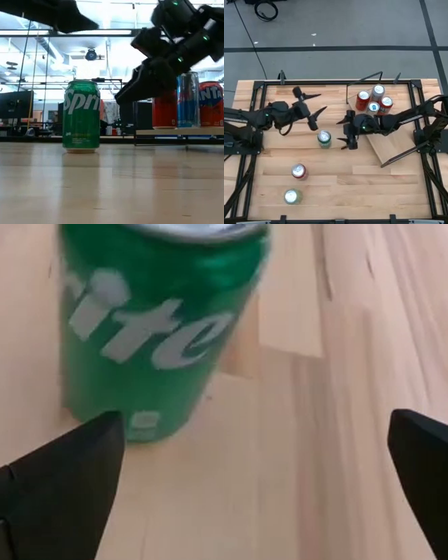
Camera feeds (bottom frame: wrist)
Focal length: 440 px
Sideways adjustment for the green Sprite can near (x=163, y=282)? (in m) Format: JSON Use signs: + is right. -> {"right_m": -0.025}
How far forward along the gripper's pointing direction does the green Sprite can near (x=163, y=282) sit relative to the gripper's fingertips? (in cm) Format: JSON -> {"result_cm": 1.7}
